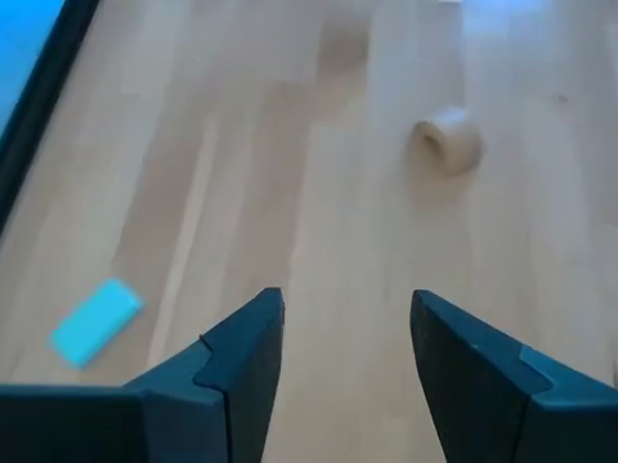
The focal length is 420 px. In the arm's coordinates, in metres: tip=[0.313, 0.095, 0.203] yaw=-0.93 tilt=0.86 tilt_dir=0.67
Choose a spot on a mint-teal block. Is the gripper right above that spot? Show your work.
Mint-teal block: pixel (102, 315)
Where the gripper would land: (335, 409)
Gap right in the picture: about -0.169 m
Gap up in the picture: about 0.061 m
Picture right, in the arm's axes = (cos(yaw), sin(yaw)) = (cos(-0.93), sin(-0.93)) = (0.598, -0.802)
Picture up, in the arm's axes = (-sin(yaw), cos(yaw)) = (0.802, 0.598)
Move = gap right * picture right + gap up * picture up = -0.169 * (0.598, -0.802) + 0.061 * (0.802, 0.598) = (-0.052, 0.172) m
New position = tip + move = (0.313, 0.095) + (-0.052, 0.172) = (0.261, 0.267) m
Length of the move = sqrt((-0.052)^2 + 0.172^2) = 0.180 m
Lined up (within 0.02 m)? 0.180 >= 0.02, so no
